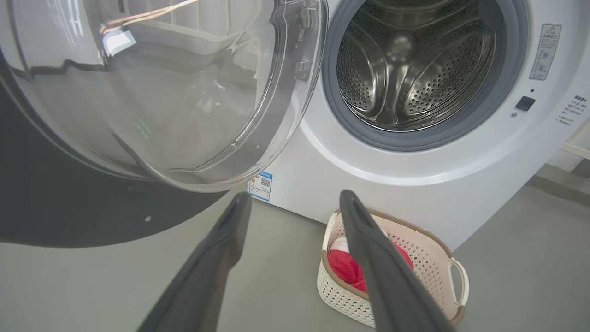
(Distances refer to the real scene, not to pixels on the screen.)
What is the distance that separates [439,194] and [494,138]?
0.15 m

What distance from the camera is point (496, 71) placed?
1.173 ft

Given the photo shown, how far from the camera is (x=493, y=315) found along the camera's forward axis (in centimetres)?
50.9

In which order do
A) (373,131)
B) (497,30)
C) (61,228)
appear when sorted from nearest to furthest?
(61,228)
(497,30)
(373,131)

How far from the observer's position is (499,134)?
39.5 centimetres

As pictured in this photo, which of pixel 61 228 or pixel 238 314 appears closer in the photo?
pixel 61 228

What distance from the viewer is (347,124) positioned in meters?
0.48

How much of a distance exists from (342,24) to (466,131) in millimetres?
304

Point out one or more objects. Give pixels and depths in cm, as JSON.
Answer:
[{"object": "cream basket", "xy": [442, 258], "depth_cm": 49.2}, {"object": "white washing machine", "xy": [414, 184], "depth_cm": 48.6}]

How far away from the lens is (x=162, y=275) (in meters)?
0.47

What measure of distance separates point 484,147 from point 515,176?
0.08 m

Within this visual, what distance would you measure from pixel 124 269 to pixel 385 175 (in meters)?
0.61

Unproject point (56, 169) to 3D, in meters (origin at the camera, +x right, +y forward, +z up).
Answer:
(-0.188, 0.166, -0.008)

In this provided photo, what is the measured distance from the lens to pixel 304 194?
1.970 ft

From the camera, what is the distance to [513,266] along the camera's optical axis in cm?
63.8

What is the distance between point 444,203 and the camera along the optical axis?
0.48 meters

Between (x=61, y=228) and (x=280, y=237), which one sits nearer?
(x=61, y=228)

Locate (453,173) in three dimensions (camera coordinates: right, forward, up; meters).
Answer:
(0.327, 0.452, -0.029)
